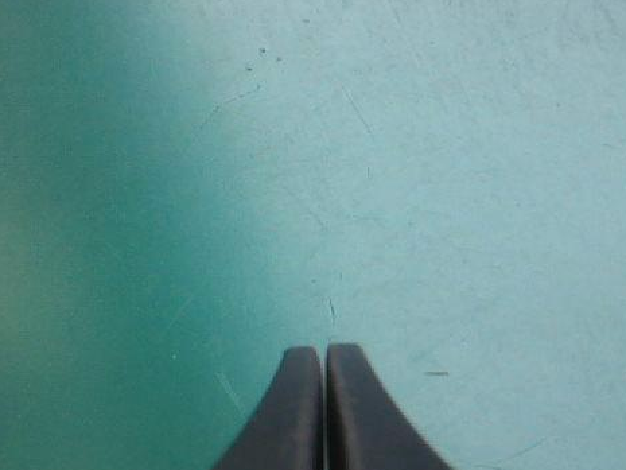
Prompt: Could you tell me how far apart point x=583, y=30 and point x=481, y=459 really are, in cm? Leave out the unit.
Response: 21.8

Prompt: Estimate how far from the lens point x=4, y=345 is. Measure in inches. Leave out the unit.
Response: 11.3

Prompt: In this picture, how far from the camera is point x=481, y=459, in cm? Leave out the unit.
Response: 25.6

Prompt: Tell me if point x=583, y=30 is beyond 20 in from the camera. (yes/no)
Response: No.

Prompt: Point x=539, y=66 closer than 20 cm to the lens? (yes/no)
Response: No.

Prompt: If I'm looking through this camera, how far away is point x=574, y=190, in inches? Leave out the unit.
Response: 11.8

